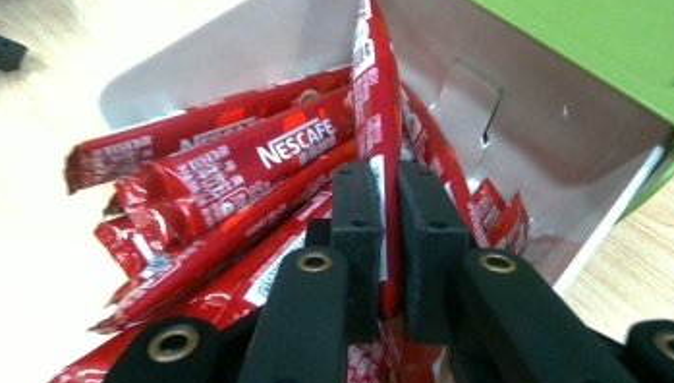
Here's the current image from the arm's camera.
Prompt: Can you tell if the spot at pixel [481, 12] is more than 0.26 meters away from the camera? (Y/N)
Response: N

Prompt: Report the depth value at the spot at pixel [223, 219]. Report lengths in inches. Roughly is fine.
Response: Around 5 inches.

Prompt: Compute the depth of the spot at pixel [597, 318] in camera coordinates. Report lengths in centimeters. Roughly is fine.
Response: It's roughly 21 centimeters from the lens.

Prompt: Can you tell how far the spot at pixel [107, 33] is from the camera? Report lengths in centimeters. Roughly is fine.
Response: It's roughly 30 centimeters from the lens.

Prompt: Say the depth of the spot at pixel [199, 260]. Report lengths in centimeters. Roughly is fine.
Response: Roughly 12 centimeters.

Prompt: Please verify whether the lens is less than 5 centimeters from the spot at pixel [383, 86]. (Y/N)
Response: N

